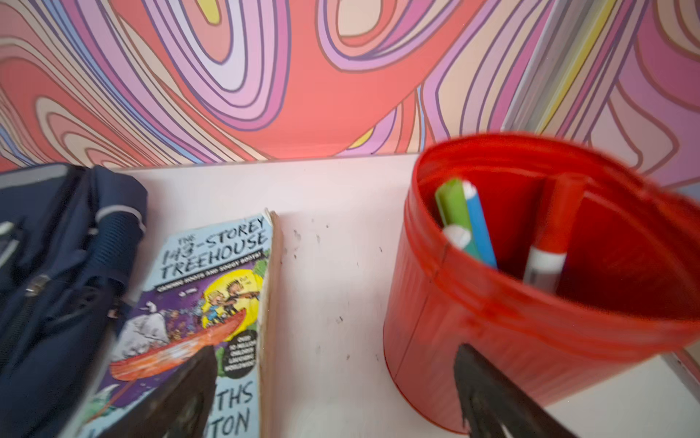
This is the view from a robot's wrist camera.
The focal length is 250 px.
range to the backpack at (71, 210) from gripper tips: 0.348 m
